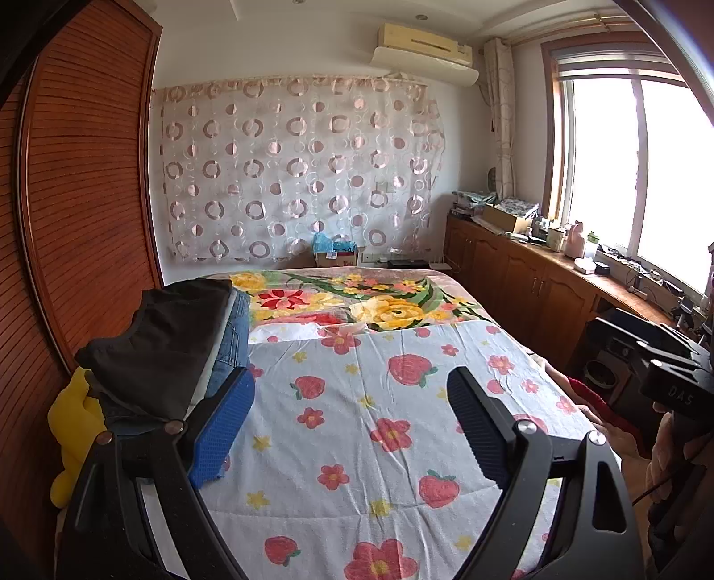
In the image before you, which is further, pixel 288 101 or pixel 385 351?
pixel 288 101

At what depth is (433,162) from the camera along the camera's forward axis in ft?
6.446

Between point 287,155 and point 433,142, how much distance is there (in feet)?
3.796

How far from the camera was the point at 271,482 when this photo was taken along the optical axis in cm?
25.1

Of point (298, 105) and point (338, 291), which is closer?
point (338, 291)

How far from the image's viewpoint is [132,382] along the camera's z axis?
204 millimetres

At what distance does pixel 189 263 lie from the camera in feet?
6.435

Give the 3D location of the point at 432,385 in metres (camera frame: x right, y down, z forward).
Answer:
(0.128, 0.131, 0.403)

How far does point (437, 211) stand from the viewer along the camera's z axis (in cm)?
216.8

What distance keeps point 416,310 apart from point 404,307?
5.3 cm

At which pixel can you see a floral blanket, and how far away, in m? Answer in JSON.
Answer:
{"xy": [379, 307], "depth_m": 1.195}

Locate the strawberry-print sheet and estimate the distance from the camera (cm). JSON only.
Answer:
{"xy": [401, 446], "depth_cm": 30.6}

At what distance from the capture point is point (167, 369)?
24.1cm

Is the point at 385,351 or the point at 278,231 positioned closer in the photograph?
the point at 385,351

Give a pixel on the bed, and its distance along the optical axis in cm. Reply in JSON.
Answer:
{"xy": [450, 286], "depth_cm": 146.2}

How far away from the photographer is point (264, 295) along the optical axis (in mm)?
1234

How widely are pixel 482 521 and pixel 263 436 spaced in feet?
0.929

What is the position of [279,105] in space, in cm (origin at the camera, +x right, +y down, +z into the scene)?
(-50.7, -140.3, 158.2)

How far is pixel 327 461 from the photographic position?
0.932 ft

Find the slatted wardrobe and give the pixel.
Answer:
(80, 201)

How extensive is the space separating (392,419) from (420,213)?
2.053 meters
